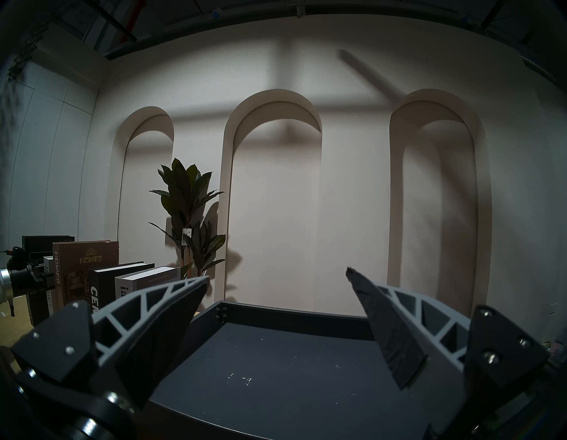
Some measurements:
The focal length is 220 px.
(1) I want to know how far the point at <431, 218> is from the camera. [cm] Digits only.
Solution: 157.8
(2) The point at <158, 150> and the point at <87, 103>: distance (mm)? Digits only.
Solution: 1063
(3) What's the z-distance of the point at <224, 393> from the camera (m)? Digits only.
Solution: 0.299
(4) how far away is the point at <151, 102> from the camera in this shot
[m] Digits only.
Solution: 1.889
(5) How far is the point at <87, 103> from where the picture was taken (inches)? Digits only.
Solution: 74.9
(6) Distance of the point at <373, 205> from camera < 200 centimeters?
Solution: Yes.
